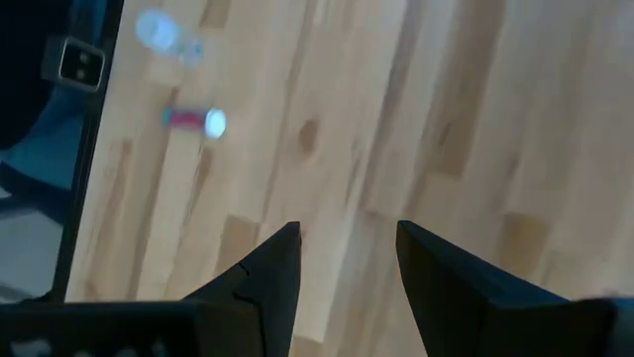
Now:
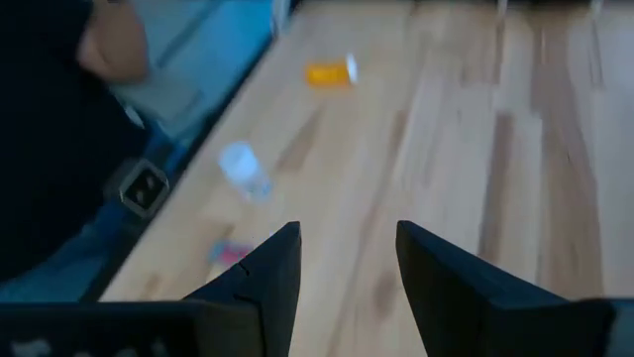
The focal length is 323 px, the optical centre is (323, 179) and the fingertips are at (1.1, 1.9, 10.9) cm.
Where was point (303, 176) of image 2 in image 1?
[230, 31]
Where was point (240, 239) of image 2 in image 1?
[185, 100]
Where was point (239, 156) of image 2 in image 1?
[158, 23]
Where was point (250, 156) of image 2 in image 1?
[168, 20]
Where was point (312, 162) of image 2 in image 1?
[236, 15]
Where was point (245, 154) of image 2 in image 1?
[162, 20]
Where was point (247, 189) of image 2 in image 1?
[178, 53]
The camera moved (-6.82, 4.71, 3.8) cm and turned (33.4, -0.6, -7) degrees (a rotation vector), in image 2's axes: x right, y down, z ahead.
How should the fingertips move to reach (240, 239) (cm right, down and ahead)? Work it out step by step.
Same point in image 1: (185, 100)
Lens distortion: small
With the camera's turn undone = (185, 100) rotated by (-33.4, 0.6, 7) degrees = (186, 277)
Disparity in x = 186 - 240 = -54 px
Pixels from centre = 186 - 323 = -137 px
Depth = (focal length · move right - pixels from centre · move ahead) / disparity = (323 · (-6.82) - (-137) · 3.8) / (-54) = (-2202.86 - (-520.6)) / (-54) = -1682.26 / (-54) = 31.2 cm
Right of the camera = (x - centre x) · depth / focal length = (240 - 323) · 31.2 / 323 = -8.0 cm
Down from the camera = (y - centre y) · depth / focal length = (239 - 179) · 31.2 / 323 = 5.8 cm
From the fingertips = (right, down, depth) - fingertips = (-8.0, 5.8, 31.2) - (1.1, 1.9, 10.9) = (-9.1, 3.9, 20.3) cm
Between the fingers? no
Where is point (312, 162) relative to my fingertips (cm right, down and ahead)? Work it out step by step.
Same point in image 1: (236, 15)
Lens distortion: small
With the camera's turn undone = (236, 15) rotated by (-33.4, 0.6, 7) degrees = (256, 207)
Disparity in x = 256 - 312 = -56 px
Pixels from centre = 256 - 323 = -67 px
Depth = (focal length · move right - pixels from centre · move ahead) / disparity = (323 · (-6.82) - (-67) · 3.8) / (-56) = (-2202.86 - (-254.6)) / (-56) = -1948.26 / (-56) = 34.8 cm
Right of the camera = (x - centre x) · depth / focal length = (312 - 323) · 34.8 / 323 = -1.2 cm
Down from the camera = (y - centre y) · depth / focal length = (162 - 179) · 34.8 / 323 = -1.8 cm
From the fingertips = (right, down, depth) - fingertips = (-1.2, -1.8, 34.8) - (1.1, 1.9, 10.9) = (-2.3, -3.7, 23.9) cm
Between the fingers? no
